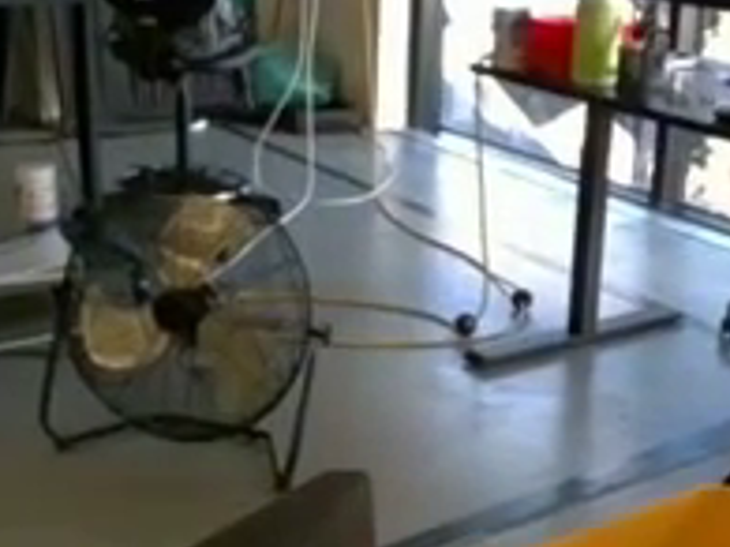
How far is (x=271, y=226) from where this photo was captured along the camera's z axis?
8.334ft

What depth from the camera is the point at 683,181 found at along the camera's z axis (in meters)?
4.430

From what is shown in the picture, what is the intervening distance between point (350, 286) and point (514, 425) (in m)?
0.980

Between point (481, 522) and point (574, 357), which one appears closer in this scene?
point (481, 522)

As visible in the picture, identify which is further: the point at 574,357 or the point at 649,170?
the point at 649,170

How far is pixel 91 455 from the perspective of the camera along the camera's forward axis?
2624 mm

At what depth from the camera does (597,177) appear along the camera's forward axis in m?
3.113

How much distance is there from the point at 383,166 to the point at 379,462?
251.5 centimetres

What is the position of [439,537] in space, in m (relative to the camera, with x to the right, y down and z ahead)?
(0.148, 0.504, 2.307)

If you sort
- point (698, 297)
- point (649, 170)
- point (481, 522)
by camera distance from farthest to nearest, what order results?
1. point (649, 170)
2. point (698, 297)
3. point (481, 522)

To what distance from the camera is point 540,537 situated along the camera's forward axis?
2298mm

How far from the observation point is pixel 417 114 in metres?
5.433

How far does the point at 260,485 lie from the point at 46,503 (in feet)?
1.311

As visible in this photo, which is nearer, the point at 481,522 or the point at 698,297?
the point at 481,522

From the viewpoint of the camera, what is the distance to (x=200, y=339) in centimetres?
258.1

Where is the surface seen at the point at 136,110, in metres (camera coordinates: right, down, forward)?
(-0.708, -0.519, 4.083)

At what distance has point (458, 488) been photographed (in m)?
2.488

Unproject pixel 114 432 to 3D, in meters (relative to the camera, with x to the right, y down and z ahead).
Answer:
(-0.524, 0.345, 2.722)

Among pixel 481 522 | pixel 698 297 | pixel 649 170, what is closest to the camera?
pixel 481 522

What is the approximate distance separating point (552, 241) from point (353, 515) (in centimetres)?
400.1

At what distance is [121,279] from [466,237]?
1660 millimetres

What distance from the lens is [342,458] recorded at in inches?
103.22

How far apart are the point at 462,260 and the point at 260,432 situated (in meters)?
1.364
